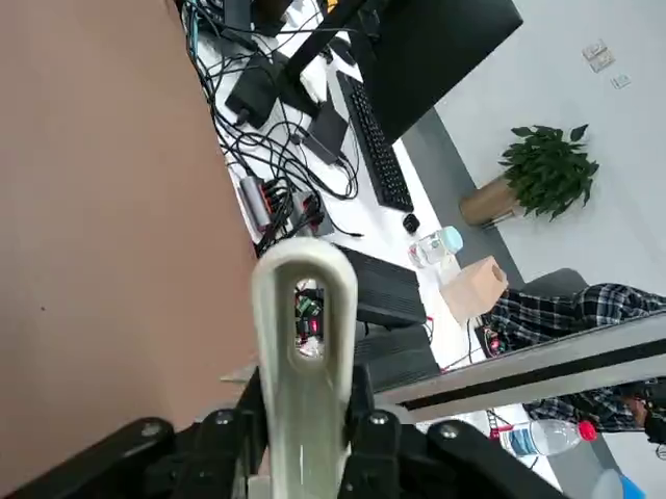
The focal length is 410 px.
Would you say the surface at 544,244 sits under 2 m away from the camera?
No

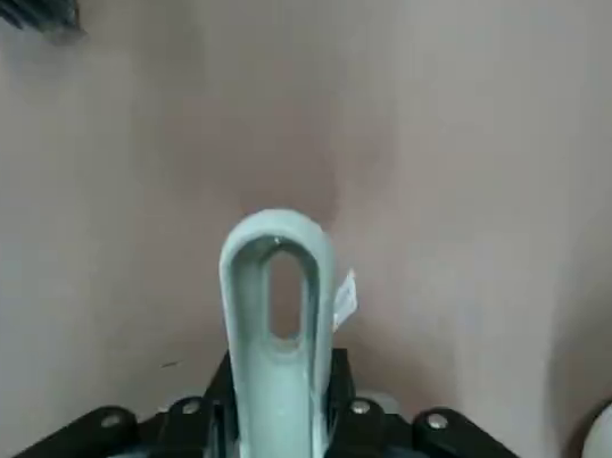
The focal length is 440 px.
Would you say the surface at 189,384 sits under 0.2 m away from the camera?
No

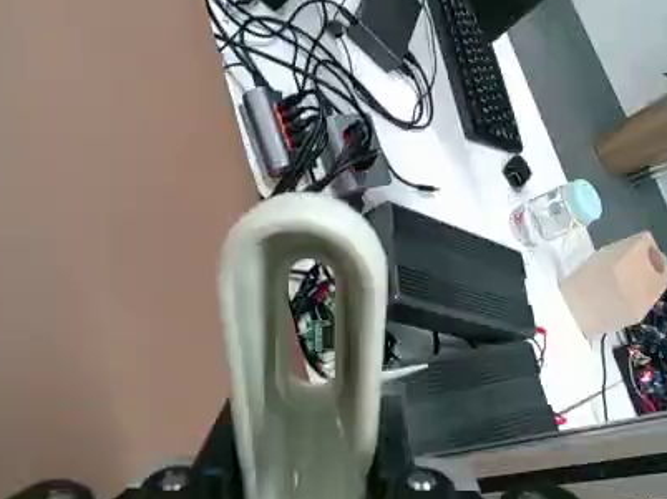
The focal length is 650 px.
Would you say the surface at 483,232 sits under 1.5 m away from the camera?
Yes

